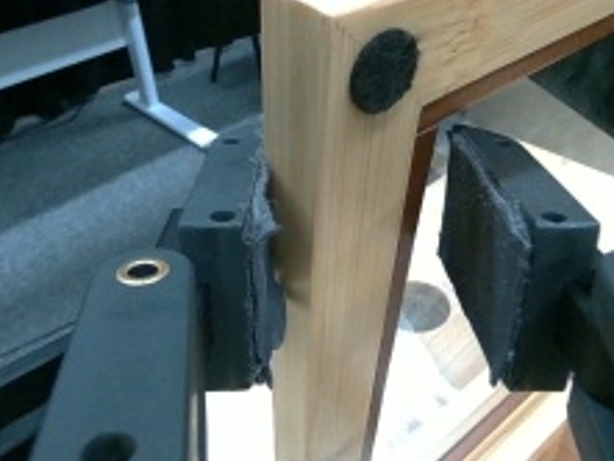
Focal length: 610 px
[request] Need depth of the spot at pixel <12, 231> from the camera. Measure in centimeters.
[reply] 158.9 centimeters
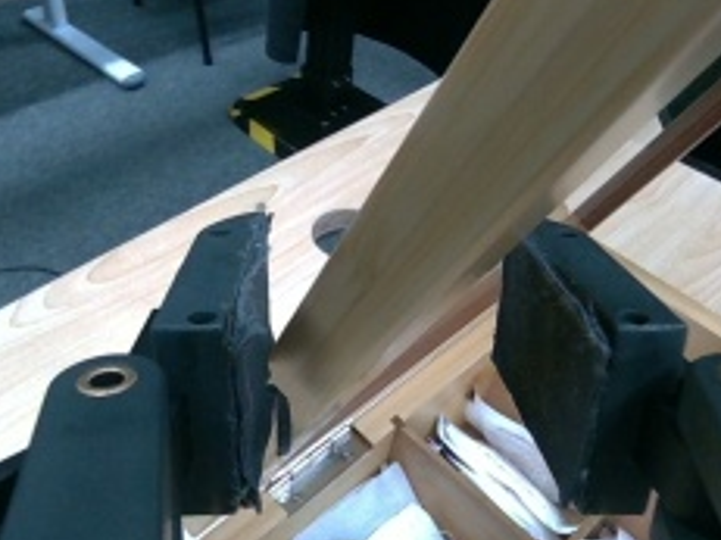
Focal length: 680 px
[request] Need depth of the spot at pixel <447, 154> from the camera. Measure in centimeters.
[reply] 7.6 centimeters
